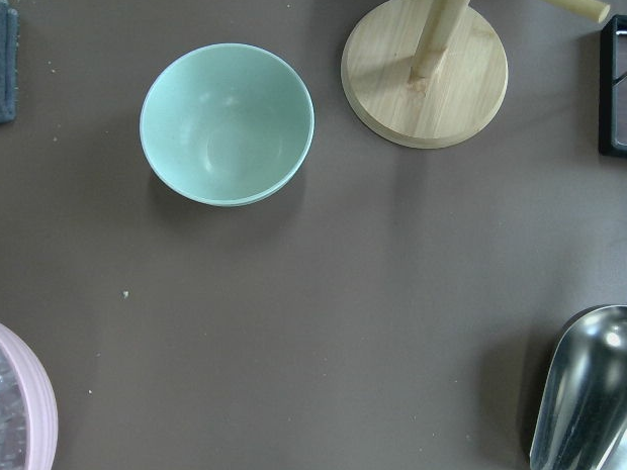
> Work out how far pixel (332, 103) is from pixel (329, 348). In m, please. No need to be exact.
0.22m
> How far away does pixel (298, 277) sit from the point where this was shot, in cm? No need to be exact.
39cm
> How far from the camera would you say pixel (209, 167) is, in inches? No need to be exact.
16in
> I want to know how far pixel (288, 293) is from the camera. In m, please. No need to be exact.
0.39m
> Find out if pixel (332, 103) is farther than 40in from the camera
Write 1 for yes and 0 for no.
0
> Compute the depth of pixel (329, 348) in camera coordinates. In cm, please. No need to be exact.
38cm
